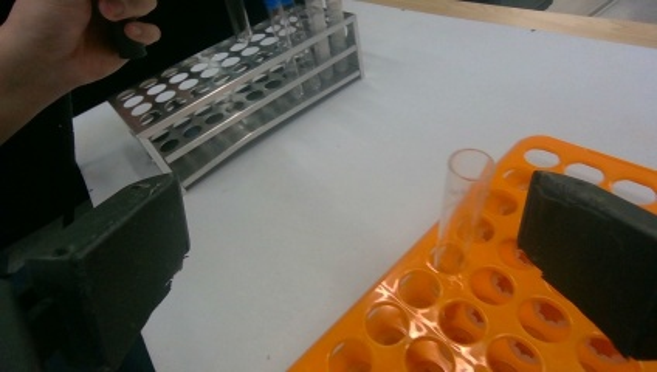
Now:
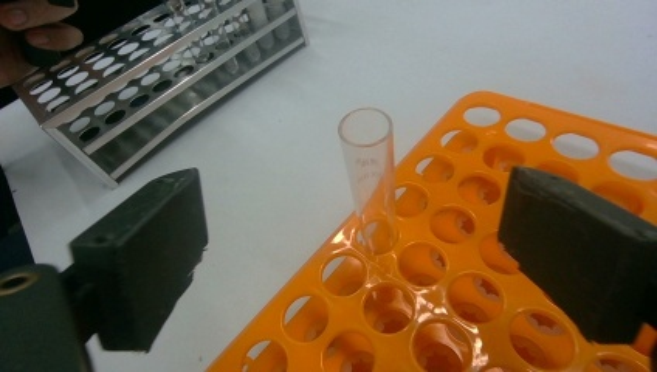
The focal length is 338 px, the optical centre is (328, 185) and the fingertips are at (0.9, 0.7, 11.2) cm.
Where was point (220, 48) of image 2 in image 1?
[287, 77]
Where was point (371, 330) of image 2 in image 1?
[445, 340]
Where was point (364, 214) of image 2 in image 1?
[440, 238]
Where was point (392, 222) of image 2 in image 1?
[464, 247]
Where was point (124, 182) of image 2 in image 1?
[192, 190]
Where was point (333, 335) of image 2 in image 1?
[412, 340]
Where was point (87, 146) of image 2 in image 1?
[168, 156]
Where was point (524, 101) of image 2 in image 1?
[582, 147]
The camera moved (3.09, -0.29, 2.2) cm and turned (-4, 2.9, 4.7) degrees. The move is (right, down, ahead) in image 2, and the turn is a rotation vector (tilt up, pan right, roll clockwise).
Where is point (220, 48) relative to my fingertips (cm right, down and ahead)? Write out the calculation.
Same point in image 1: (287, 77)
Lens distortion: small
Corrected for the turn = (287, 77) rotated by (4, -2.9, -4.7) degrees = (258, 54)
Parallax in x = 258 − 220 = 38 px
Pixels from centre = 258 − 328 = -70 px
Depth = (focal length × move right − pixels from centre × move ahead) ÷ parallax = (338 × 3.09 − (-70) × 2.2) ÷ 38 = (1044.42 − (-154)) ÷ 38 = 1198.42 ÷ 38 = 31.5 cm
Right of the camera = (x − centre x) × depth ÷ focal length = (220 − 328) × 31.5 ÷ 338 = -10.1 cm
Down from the camera = (y − centre y) × depth ÷ focal length = (48 − 185) × 31.5 ÷ 338 = -12.8 cm
From the fingertips = (right, down, depth) − fingertips = (-10.1, -12.8, 31.5) − (0.9, 0.7, 11.2) = (-11.0, -13.5, 20.3) cm
Would closing now pinch that exact spot? no
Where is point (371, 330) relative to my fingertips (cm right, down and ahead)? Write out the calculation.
Same point in image 1: (445, 340)
Lens distortion: small
Corrected for the turn = (445, 340) rotated by (4, -2.9, -4.7) degrees = (434, 301)
Parallax in x = 434 − 371 = 63 px
Pixels from centre = 434 − 328 = 106 px
Depth = (focal length × move right − pixels from centre × move ahead) ÷ parallax = (338 × 3.09 − 106 × 2.2) ÷ 63 = (1044.42 − 233.2) ÷ 63 = 811.22 ÷ 63 = 12.9 cm
Right of the camera = (x − centre x) × depth ÷ focal length = (371 − 328) × 12.9 ÷ 338 = 1.6 cm
Down from the camera = (y − centre y) × depth ÷ focal length = (330 − 185) × 12.9 ÷ 338 = 5.5 cm
From the fingertips = (right, down, depth) − fingertips = (1.6, 5.5, 12.9) − (0.9, 0.7, 11.2) = (0.7, 4.8, 1.7) cm
Would closing now pinch that exact spot? no
